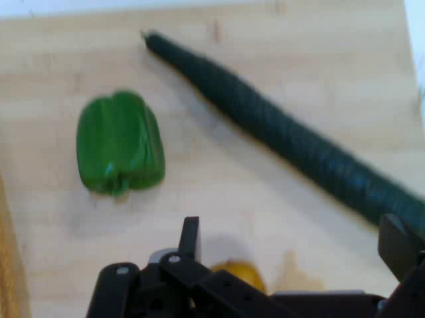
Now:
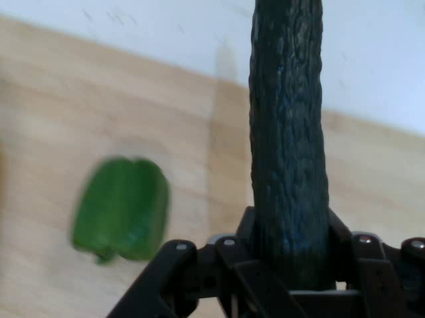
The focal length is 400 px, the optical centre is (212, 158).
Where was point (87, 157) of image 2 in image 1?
[68, 118]
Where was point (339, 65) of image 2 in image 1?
out of view
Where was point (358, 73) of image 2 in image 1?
out of view
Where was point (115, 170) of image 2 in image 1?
[99, 106]
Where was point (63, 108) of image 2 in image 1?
[28, 84]
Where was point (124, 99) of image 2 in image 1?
[82, 57]
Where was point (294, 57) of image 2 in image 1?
out of view
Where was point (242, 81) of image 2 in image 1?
[185, 7]
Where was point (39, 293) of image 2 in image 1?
[68, 247]
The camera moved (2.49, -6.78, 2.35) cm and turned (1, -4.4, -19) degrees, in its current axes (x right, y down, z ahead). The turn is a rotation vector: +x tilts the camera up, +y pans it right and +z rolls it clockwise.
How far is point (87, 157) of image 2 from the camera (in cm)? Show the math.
Match in image 1: (68, 118)
Lens distortion: small
Corrected for the turn = (68, 118) rotated by (-1, 4.4, 19) degrees = (121, 87)
Shift in y = 87 - 157 = -70 px
Pixels from centre = 87 - 158 = -71 px
Depth = (focal length × move down - pixels from centre × move ahead) / shift = (400 × (-6.78) - (-71) × 2.35) / (-70) = (-2712 - (-166.85)) / (-70) = -2545.15 / (-70) = 36.4 cm
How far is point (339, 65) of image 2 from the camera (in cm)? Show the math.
Match in image 1: out of view, so can't triangulate
Depth ≈ 37.6 cm
